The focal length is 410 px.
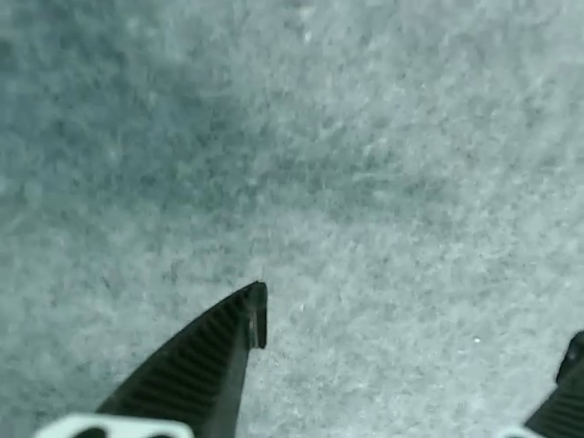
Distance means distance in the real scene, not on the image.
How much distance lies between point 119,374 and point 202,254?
59mm

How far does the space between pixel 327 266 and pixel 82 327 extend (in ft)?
0.314

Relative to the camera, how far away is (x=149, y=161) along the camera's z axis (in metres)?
0.146

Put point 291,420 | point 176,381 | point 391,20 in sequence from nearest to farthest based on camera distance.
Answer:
point 176,381 → point 391,20 → point 291,420

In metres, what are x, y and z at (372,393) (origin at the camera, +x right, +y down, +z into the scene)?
(0.029, 0.071, 0.167)

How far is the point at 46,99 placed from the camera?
14.0cm

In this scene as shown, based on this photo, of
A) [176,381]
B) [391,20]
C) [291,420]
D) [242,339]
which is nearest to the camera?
[176,381]

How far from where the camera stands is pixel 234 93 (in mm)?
142

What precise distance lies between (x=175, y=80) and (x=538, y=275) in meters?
0.152

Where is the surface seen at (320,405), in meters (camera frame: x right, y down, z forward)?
(0.008, 0.075, 0.167)

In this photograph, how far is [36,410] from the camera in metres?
0.163

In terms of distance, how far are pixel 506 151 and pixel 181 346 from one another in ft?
0.414

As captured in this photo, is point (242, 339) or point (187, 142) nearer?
point (242, 339)

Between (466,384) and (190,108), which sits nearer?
(190,108)

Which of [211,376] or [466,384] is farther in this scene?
[466,384]

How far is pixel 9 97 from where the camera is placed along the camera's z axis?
14.0 cm

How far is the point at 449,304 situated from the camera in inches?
6.33

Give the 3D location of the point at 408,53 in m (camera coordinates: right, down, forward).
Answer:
(0.036, -0.057, 0.141)

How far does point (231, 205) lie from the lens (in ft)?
0.490

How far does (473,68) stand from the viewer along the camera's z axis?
143mm

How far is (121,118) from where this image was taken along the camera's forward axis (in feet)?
0.467

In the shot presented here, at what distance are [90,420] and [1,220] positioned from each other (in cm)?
10.9

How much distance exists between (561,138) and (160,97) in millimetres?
142
